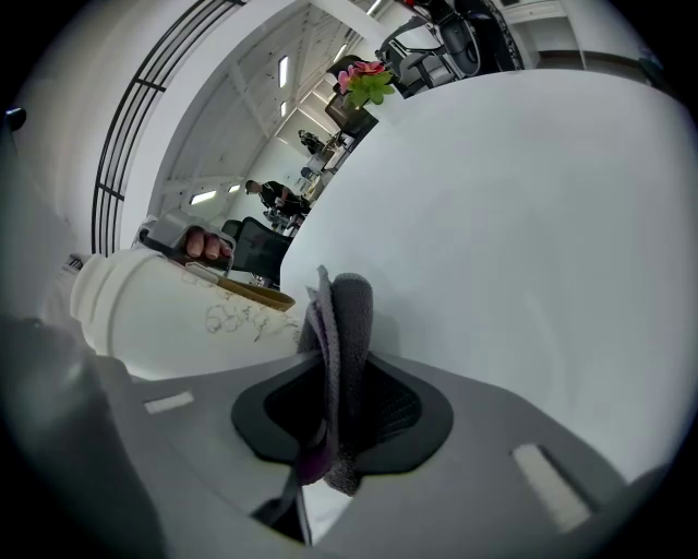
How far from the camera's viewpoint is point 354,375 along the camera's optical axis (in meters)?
0.083

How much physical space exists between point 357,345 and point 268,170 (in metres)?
5.516

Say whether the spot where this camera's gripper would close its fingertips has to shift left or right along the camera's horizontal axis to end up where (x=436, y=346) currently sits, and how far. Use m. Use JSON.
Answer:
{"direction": "right", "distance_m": 0.061}

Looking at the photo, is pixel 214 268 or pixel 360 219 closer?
pixel 214 268

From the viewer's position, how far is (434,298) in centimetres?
10.3

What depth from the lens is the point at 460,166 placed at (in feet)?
0.401

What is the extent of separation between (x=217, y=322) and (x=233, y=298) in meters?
0.023

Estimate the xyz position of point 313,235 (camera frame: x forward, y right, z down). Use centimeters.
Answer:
(35.0, -7.3, -8.1)

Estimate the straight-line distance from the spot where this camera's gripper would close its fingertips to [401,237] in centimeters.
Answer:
11.2

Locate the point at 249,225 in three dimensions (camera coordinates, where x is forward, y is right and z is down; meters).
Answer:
(1.339, -0.888, -0.424)

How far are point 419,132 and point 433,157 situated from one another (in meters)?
0.094

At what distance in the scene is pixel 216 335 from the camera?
79 millimetres

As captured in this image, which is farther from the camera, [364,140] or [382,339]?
[364,140]

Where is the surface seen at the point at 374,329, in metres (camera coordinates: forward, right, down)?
(0.130, 0.022, 0.047)

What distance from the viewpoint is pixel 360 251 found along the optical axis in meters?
0.190

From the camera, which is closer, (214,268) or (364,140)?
(214,268)

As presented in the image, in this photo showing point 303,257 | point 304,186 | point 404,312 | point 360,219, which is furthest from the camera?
point 304,186

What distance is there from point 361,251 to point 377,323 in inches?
3.47

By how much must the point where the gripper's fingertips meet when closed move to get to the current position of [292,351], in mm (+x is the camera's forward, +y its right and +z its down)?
(2, -32, 3)

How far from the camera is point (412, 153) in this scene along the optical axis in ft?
0.620

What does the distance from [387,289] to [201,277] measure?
0.501 feet

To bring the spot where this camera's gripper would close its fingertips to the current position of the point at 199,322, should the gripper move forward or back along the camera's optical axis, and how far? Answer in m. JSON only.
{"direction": "back", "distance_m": 0.032}

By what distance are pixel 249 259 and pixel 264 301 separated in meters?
1.565

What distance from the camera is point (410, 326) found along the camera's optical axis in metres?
0.107

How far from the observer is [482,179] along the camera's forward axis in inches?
3.98

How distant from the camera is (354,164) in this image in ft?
1.123

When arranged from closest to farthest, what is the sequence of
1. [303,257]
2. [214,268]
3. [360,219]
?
[214,268], [360,219], [303,257]
